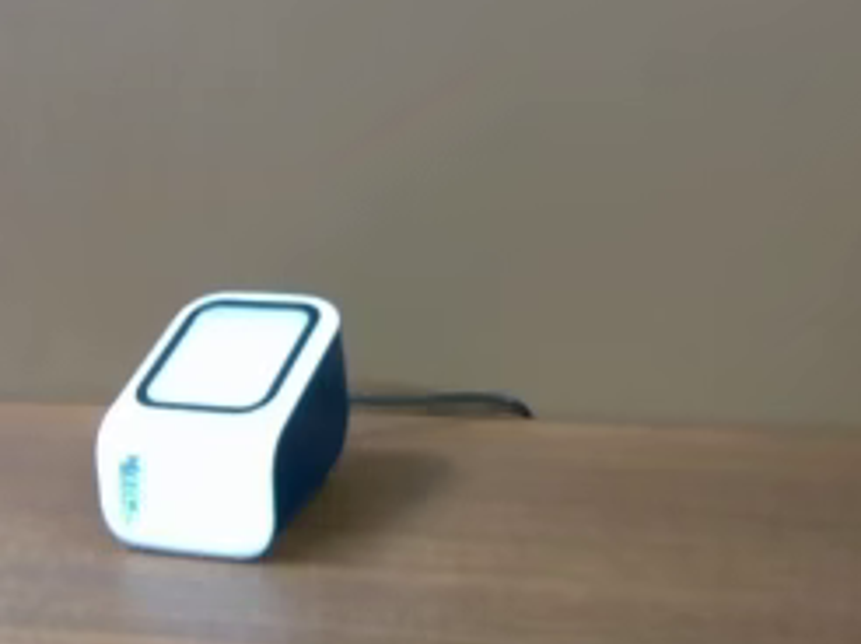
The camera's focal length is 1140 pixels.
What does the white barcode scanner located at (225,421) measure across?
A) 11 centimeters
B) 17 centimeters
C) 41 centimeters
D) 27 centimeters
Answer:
A) 11 centimeters
